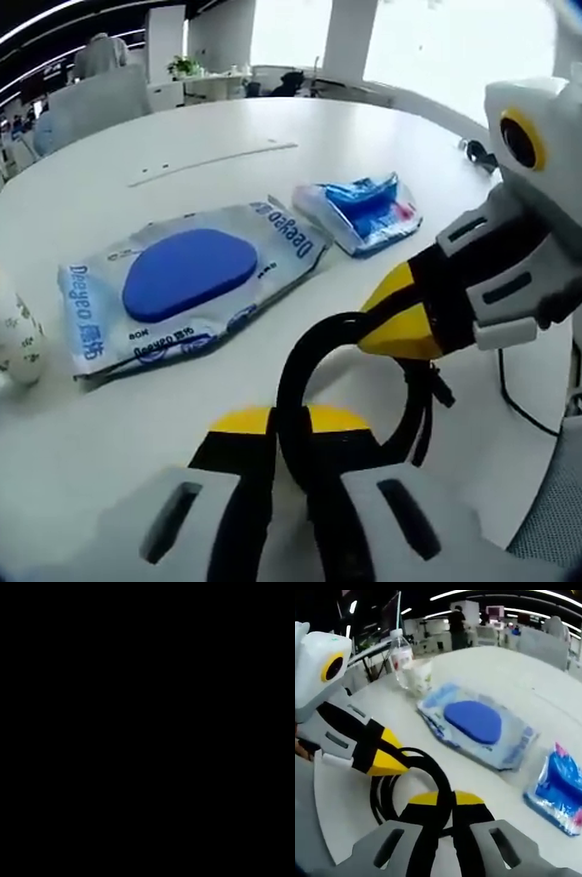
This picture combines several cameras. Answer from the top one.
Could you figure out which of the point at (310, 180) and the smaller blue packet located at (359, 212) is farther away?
The point at (310, 180).
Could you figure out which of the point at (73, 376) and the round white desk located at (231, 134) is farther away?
The round white desk located at (231, 134).
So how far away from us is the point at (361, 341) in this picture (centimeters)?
14.0cm.
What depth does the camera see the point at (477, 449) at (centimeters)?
12.5cm.
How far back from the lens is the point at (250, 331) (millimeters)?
171mm.
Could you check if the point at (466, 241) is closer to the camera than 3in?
No.
